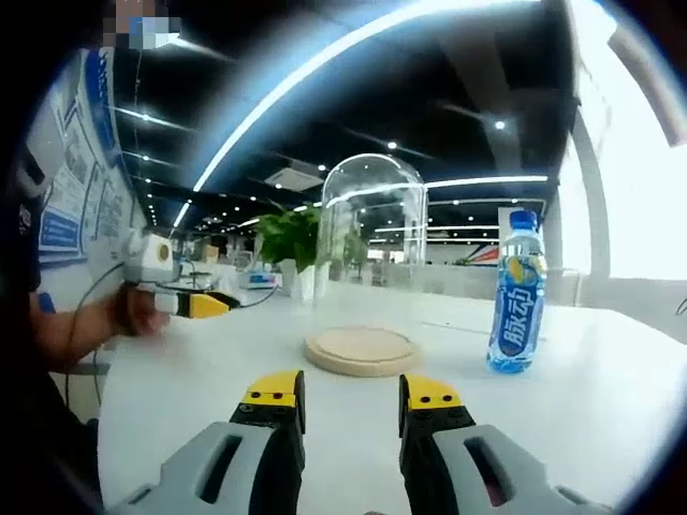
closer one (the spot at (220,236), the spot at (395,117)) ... the spot at (395,117)
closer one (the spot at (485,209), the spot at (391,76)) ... the spot at (391,76)
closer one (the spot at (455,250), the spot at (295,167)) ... the spot at (295,167)
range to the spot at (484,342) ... 0.34 metres
